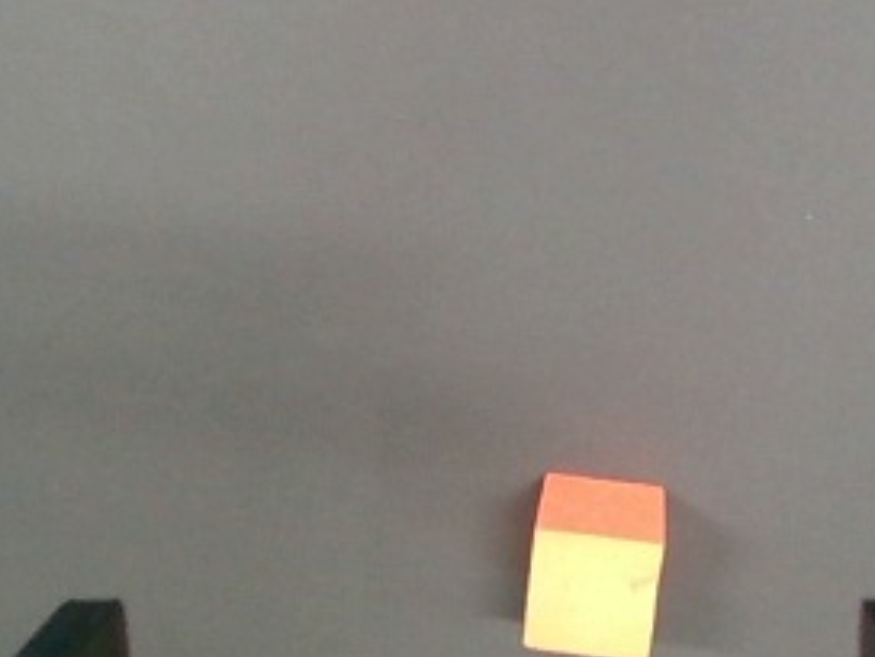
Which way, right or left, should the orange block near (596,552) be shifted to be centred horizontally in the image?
left

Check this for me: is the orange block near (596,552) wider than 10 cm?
No

